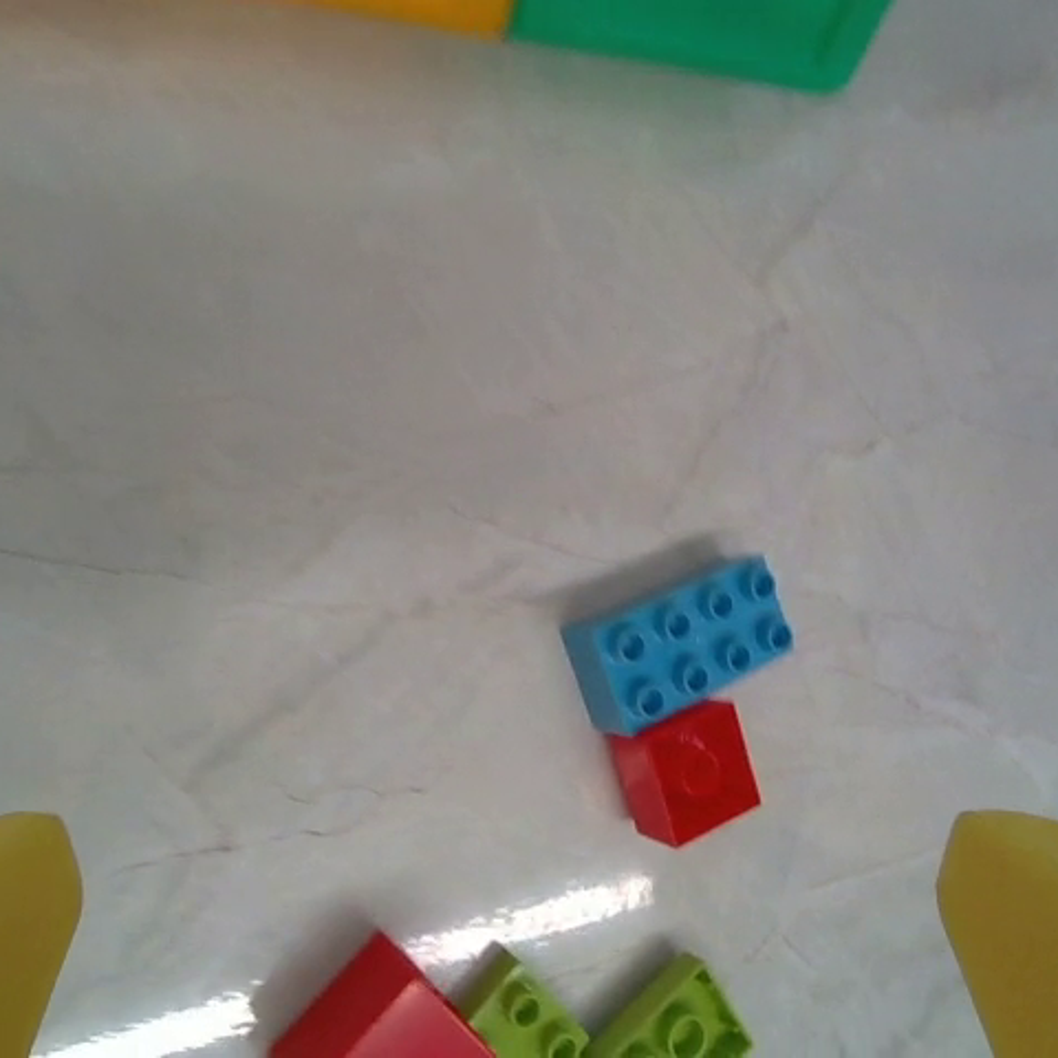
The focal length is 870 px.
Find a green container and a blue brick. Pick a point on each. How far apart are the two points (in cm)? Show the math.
Green container: pixel (805, 45), depth: about 26.2 cm
Blue brick: pixel (649, 660), depth: about 24.0 cm
Difference across the image: about 19.2 cm
Depth difference = 26.2 - 24.0 = 2.2 cm
Total distance = sqrt(difference across the image^2 + depth difference^2) = sqrt(19.2^2 + 2.2^2) = 19.3 cm
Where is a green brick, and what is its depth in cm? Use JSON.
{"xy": [677, 1019], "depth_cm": 24.1}
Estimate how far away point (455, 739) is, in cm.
23.6
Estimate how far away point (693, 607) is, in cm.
24.8
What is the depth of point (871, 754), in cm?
29.4
